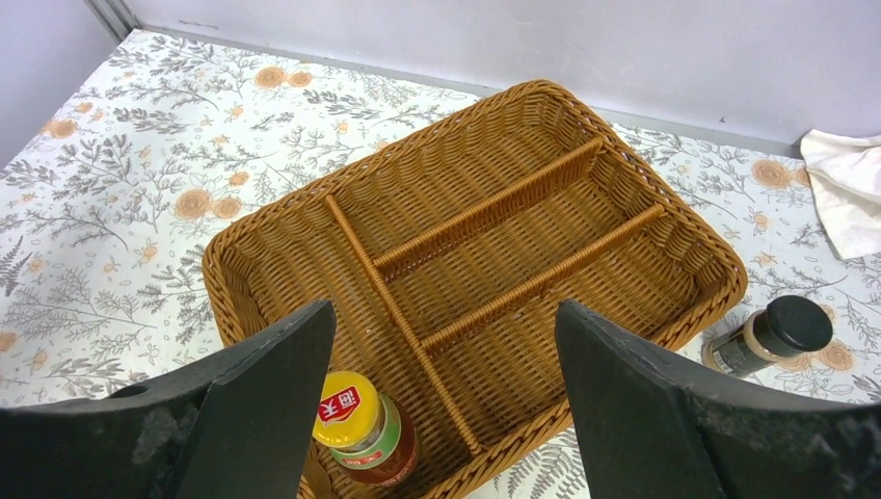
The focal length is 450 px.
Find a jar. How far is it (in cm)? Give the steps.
Pixel: (784, 332)
Edge pixels: (756, 312), (774, 363)
Apparent size = sqrt((774 - 756)^2 + (363 - 312)^2) = 54 px
Real size ≈ 4.0 cm
Depth = focal length * real size / apparent size = 450 * 4.0 / 54 = 33.3 cm
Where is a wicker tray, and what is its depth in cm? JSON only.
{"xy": [506, 215], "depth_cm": 45.2}
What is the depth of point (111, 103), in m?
0.57
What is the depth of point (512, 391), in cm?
38.9
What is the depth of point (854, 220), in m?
0.45
